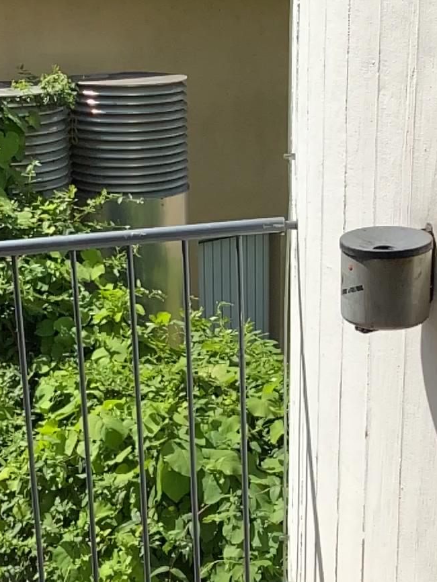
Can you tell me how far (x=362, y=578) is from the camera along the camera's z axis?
7.17 feet

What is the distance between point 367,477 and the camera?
6.97 ft

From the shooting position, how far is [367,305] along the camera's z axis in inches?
70.1

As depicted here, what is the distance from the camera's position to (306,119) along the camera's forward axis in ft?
7.15

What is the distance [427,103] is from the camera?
177 cm
